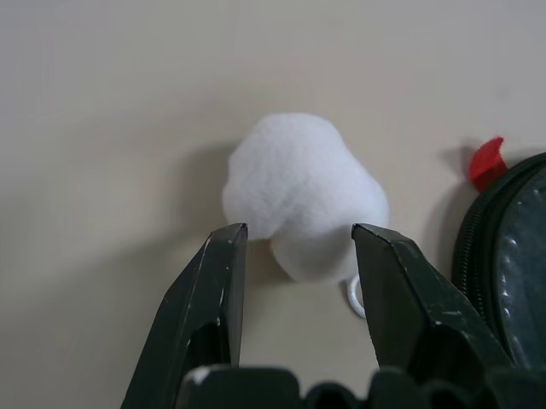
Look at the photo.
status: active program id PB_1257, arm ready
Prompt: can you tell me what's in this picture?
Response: two dark gripper fingers are on either side of a fluffy white object on a pale surface, with a small white ring near it and a dark zippered case with a red tab off to the right.

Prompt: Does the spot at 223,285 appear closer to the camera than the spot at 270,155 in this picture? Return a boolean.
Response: true

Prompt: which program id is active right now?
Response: PB_1257

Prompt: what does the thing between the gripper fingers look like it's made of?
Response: it looks like soft, fluffy material, maybe cotton or plush.

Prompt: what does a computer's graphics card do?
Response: it handles the work of drawing images and video for the screen.

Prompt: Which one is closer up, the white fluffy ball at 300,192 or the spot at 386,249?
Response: spot at 386,249

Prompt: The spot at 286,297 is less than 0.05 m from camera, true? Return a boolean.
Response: false

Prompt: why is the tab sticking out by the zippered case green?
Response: it's not green, it's red

